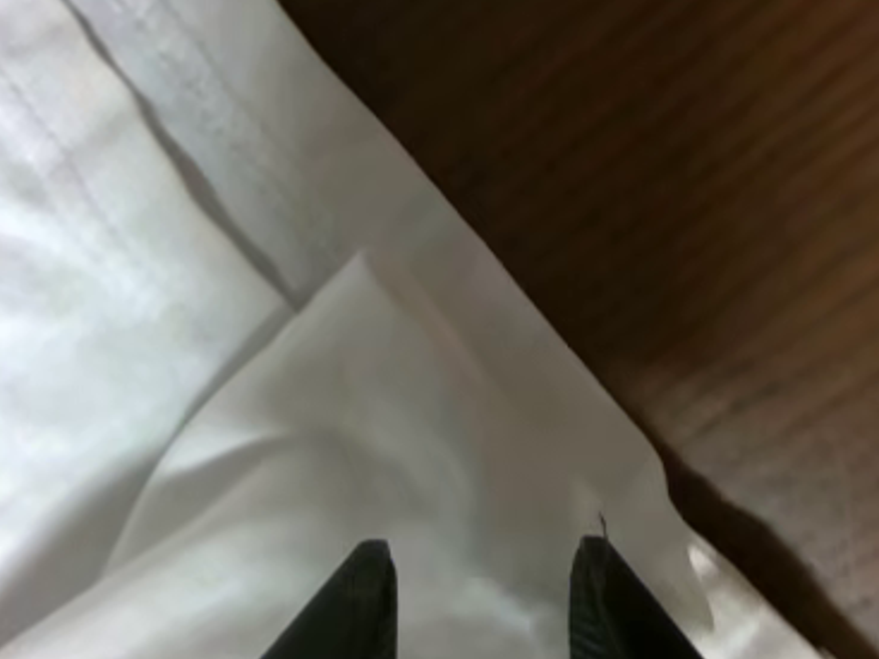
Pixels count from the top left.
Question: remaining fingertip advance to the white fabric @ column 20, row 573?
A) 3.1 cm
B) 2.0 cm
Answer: A

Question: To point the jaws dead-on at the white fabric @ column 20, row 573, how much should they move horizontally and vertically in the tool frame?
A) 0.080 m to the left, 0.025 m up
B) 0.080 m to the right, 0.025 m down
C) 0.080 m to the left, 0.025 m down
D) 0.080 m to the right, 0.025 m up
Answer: C

